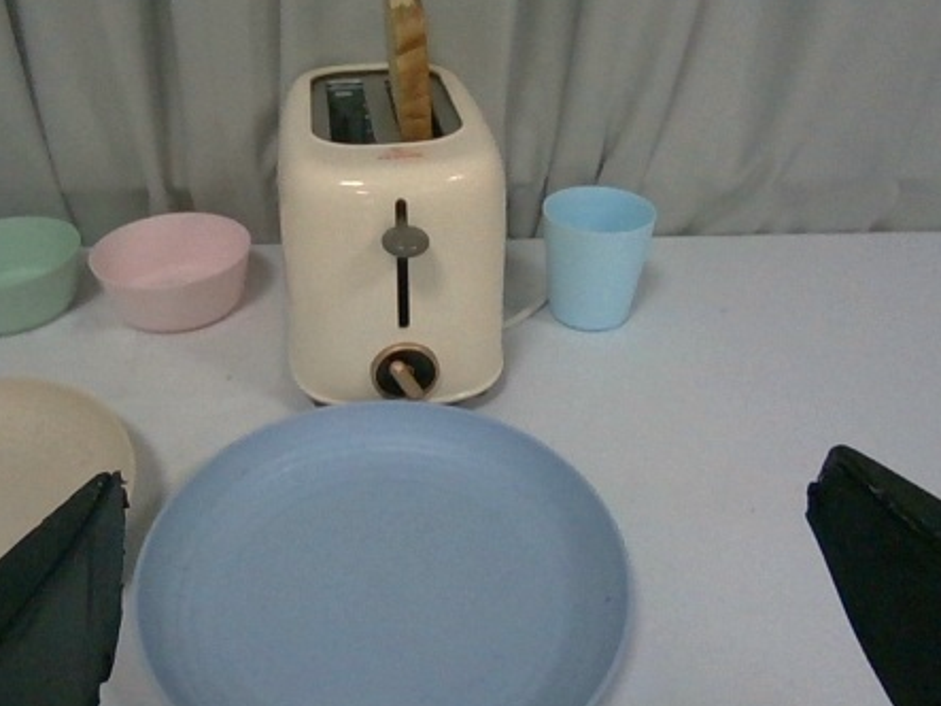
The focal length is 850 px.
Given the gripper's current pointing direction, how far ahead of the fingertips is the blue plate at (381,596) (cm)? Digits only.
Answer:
20.2
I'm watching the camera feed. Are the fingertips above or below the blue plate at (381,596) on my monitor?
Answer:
above
